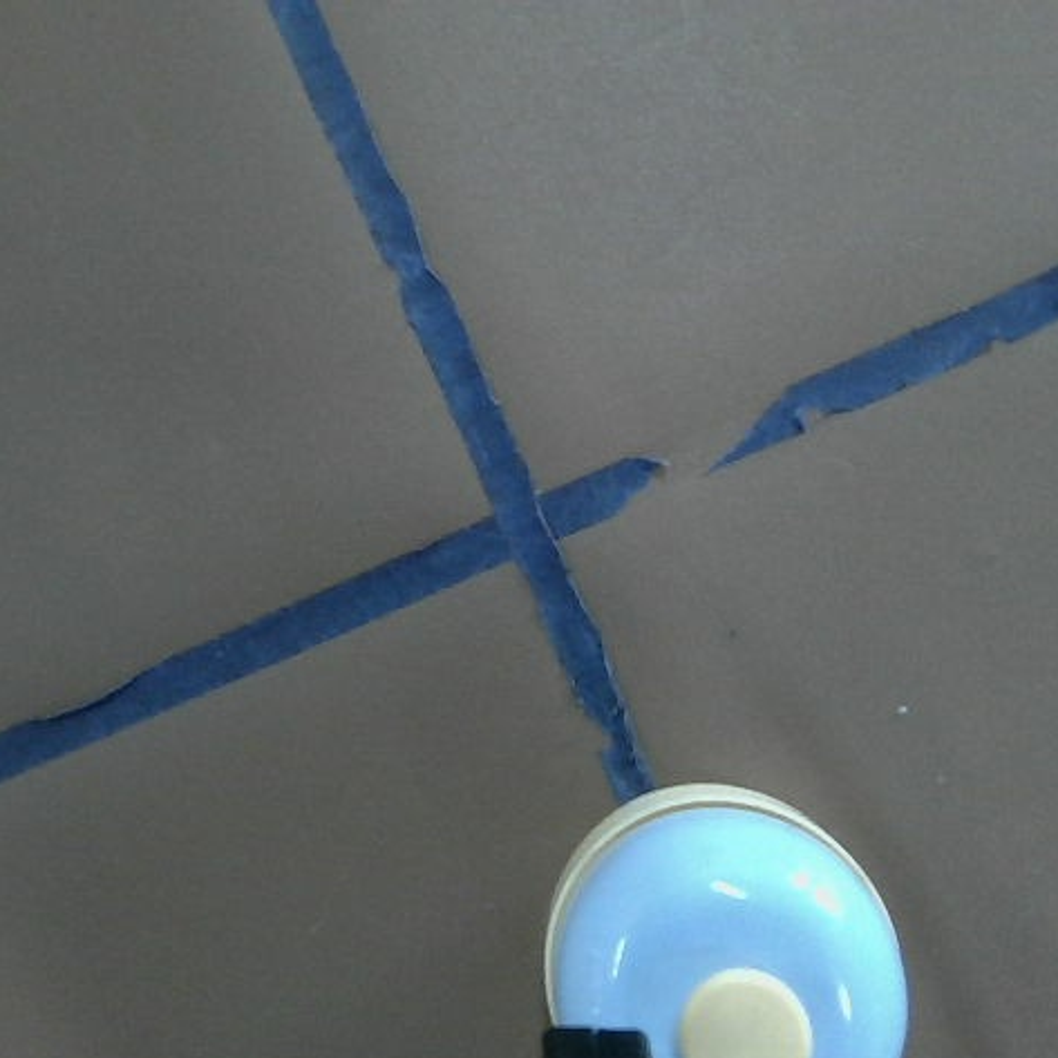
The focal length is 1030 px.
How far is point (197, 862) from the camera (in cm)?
21.4
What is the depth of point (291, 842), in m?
0.21
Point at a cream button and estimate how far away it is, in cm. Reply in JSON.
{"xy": [745, 1023], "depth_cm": 15.7}
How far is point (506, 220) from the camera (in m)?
0.22
